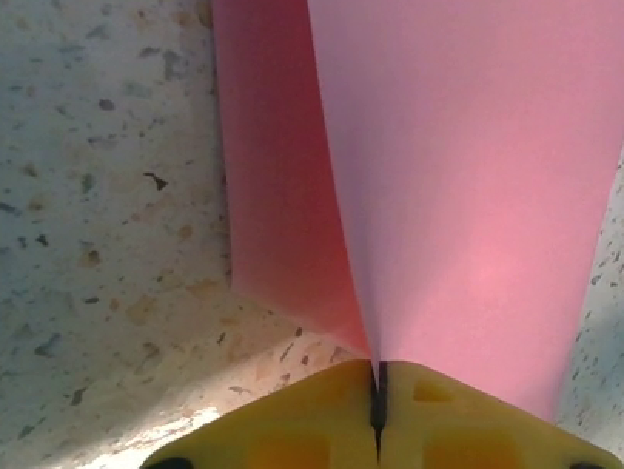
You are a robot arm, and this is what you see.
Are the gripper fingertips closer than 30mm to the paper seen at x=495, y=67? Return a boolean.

false

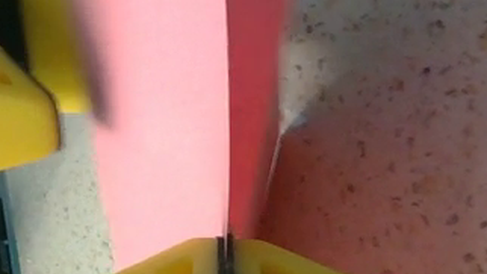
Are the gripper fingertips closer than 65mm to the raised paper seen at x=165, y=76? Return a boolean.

true

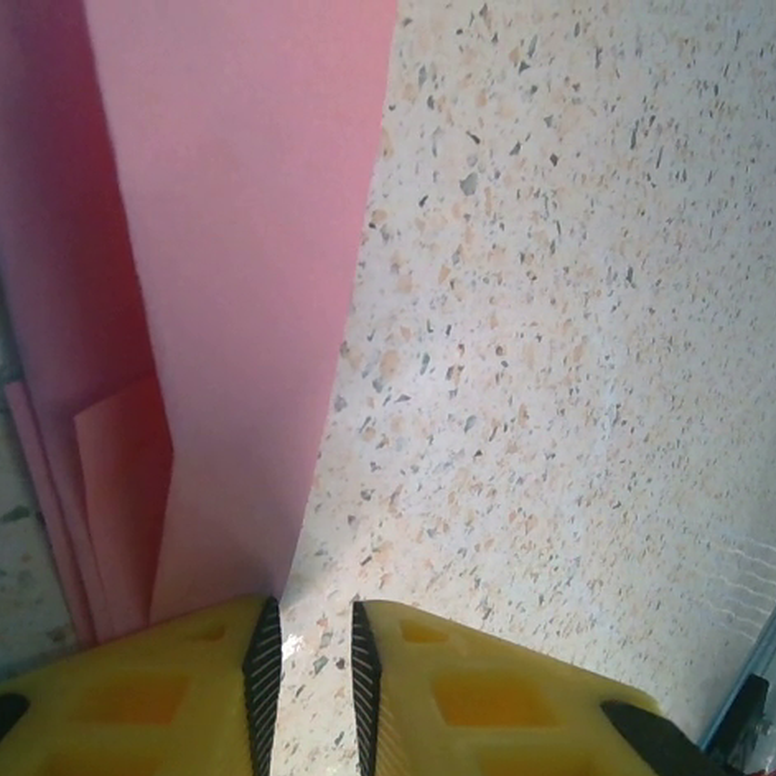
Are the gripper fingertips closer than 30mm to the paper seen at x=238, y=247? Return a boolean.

false

